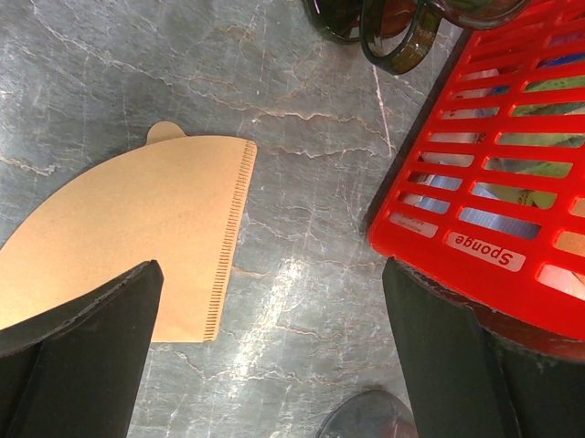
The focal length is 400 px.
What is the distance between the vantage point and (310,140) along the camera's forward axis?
231 mm

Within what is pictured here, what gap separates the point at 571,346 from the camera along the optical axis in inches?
2.90

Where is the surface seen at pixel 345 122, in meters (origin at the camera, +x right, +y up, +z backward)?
(0.032, 0.058, -0.241)

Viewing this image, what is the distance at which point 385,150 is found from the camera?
0.262 metres

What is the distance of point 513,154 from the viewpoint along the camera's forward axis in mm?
192

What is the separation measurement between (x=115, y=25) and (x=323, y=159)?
5.04 inches

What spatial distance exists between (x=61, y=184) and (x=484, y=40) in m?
0.257

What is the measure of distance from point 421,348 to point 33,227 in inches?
6.40

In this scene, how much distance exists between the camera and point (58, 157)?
0.167 meters

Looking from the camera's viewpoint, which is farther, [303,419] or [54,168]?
[303,419]

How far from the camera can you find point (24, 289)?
16.9 centimetres

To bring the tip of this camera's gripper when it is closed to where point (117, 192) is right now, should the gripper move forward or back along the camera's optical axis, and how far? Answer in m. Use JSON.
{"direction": "forward", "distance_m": 0.033}

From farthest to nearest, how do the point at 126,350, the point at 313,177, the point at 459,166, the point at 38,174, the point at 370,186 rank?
the point at 370,186
the point at 313,177
the point at 459,166
the point at 38,174
the point at 126,350

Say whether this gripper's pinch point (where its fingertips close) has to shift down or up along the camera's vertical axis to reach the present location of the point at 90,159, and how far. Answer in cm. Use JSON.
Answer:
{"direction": "up", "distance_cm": 4.6}

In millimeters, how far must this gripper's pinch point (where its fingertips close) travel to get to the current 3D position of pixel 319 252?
106

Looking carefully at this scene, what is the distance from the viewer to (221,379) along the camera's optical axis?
0.234 m

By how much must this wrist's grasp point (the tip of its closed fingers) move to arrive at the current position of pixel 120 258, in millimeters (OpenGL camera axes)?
(-76, 0, -39)

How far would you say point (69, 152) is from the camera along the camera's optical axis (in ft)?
0.553

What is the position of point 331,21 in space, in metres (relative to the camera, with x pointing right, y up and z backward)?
(0.020, 0.105, -0.210)

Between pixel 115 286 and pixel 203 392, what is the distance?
0.146 meters

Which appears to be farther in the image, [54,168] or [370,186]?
[370,186]

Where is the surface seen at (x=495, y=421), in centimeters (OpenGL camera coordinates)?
(3.9, -3.9, -7.6)

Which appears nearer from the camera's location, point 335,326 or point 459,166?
point 459,166

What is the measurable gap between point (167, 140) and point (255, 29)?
72 mm

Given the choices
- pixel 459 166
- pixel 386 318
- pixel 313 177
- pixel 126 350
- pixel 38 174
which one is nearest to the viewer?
pixel 126 350

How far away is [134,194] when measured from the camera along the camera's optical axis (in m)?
0.186
